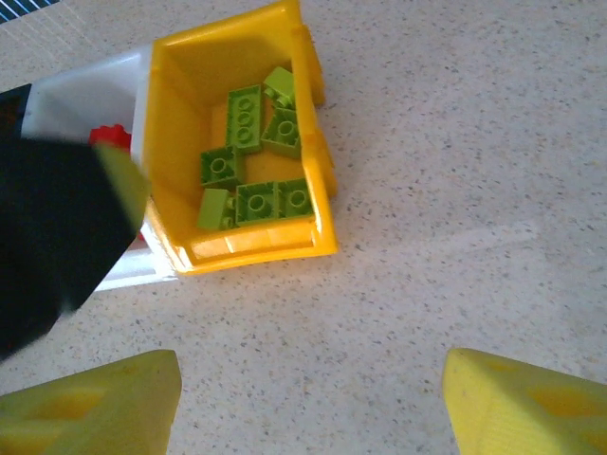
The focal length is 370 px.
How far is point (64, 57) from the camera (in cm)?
45.5
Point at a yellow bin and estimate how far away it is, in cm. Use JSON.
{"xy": [205, 62], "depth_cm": 29.6}
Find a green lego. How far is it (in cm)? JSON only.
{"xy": [245, 106], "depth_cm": 33.2}
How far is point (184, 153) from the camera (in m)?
0.299
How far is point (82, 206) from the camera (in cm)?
12.1
